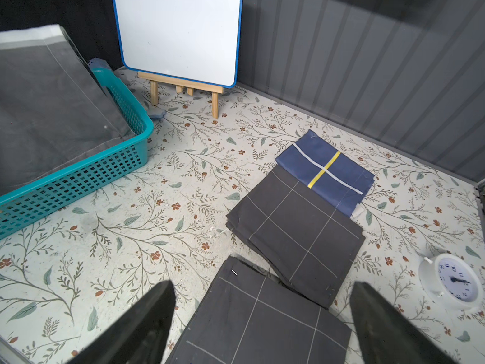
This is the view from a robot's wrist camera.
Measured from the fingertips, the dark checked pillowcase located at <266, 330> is 11.3 inches away.
